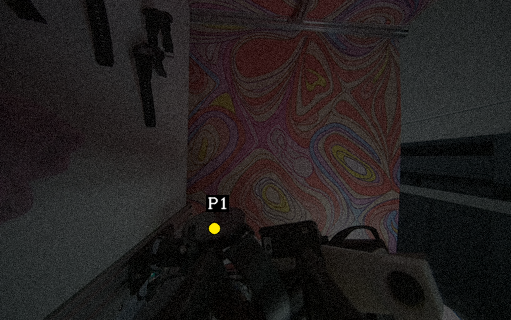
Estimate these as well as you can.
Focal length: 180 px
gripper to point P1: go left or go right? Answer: Left
